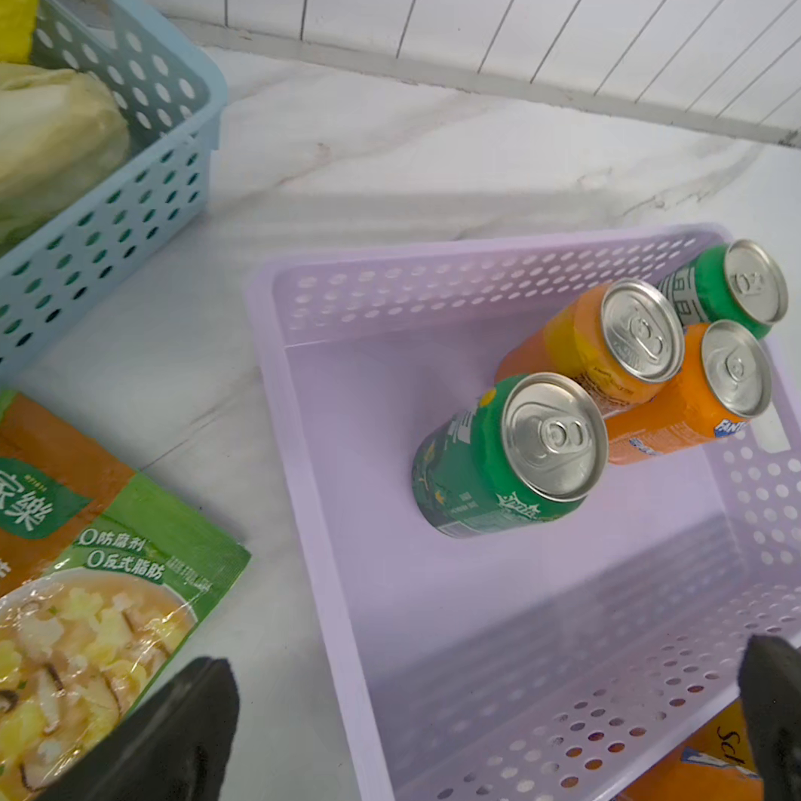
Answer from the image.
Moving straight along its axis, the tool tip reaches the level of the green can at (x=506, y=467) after 114 mm.
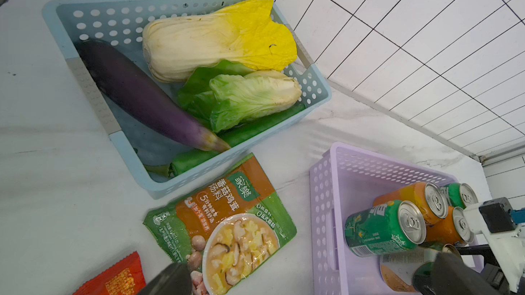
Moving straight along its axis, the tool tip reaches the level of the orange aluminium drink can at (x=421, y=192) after 240 mm.
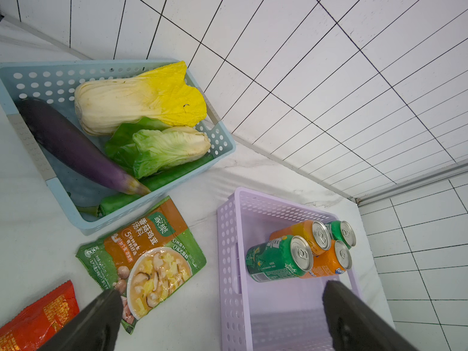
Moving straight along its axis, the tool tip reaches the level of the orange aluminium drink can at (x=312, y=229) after 238 mm.
